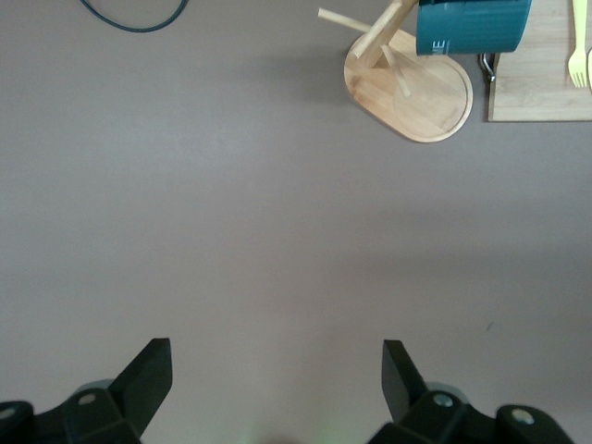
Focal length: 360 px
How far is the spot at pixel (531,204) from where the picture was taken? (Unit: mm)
605 millimeters
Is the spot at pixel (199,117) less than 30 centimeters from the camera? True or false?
false
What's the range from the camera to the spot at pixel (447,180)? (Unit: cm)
60.2 centimeters
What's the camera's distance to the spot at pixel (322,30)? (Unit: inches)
22.4 inches
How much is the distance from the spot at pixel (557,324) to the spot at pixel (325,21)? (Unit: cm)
65.8 centimeters
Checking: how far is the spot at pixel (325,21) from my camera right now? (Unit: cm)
56.7 centimeters
